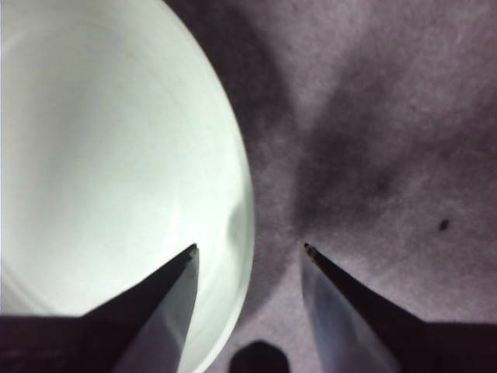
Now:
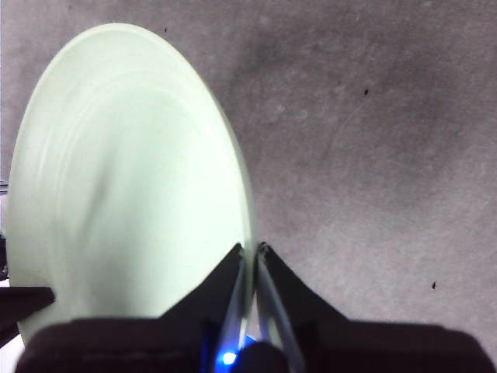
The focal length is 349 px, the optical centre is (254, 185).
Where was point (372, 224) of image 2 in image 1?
out of view
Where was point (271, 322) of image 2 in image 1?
on the gripper
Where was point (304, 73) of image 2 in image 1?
[304, 147]
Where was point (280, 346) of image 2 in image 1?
on the gripper
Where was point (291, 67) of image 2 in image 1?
[277, 126]
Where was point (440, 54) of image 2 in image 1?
out of view
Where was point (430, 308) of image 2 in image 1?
out of view
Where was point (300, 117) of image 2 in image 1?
[286, 238]
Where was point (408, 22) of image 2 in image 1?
out of view
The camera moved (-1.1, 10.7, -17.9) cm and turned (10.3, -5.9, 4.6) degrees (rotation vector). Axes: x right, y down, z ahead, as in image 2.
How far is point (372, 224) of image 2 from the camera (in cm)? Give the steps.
Match in image 1: out of view, so can't triangulate
Estimated depth: about 29.9 cm
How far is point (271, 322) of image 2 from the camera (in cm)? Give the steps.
Match in image 1: it moves with the camera, so can't triangulate
Estimated depth: about 9.4 cm
